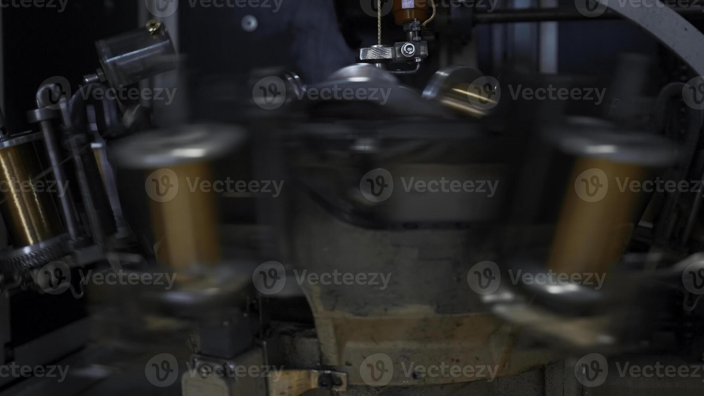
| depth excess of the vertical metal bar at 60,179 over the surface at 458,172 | 20.2 cm. |
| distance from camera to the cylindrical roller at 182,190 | 49.2 cm. |
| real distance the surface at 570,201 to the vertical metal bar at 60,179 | 55.5 cm. |
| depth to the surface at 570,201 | 49.3 cm. |
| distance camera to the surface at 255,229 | 52.5 cm. |
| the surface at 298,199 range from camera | 52.7 cm. |
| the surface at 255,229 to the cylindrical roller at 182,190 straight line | 7.1 cm. |
